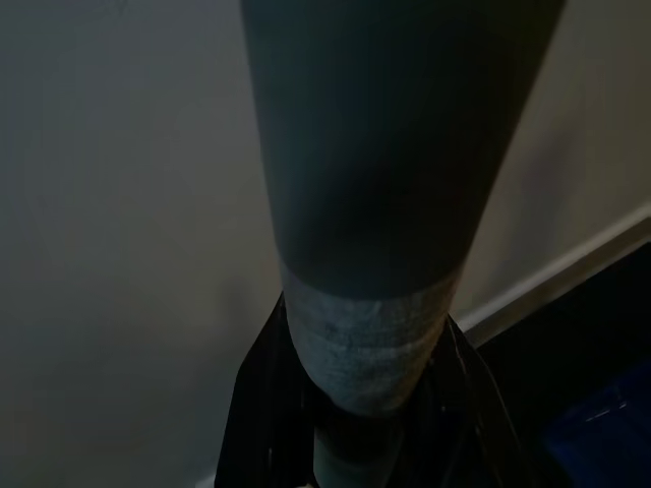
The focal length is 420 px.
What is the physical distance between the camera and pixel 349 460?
0.07 metres

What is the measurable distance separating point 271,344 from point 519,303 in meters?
0.65

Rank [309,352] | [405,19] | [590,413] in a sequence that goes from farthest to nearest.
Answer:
[590,413] > [309,352] > [405,19]

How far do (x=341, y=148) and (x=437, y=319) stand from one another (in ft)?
0.09

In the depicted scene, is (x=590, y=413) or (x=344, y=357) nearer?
(x=344, y=357)

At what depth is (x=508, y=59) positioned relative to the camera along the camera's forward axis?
0.140 ft

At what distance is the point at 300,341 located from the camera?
0.211 feet

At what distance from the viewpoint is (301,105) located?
0.05m

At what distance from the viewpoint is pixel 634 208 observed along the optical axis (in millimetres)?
582

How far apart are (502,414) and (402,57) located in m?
0.05

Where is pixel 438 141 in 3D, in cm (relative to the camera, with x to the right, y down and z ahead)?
(1.3, -1.2, 4.8)

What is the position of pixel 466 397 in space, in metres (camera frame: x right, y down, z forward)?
(0.020, 0.023, 0.062)

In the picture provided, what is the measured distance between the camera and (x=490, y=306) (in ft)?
2.04

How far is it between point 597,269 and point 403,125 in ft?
2.44

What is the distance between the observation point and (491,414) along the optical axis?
0.06 metres

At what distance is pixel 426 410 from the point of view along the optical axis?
0.06 metres

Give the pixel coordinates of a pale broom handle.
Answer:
(372, 306)
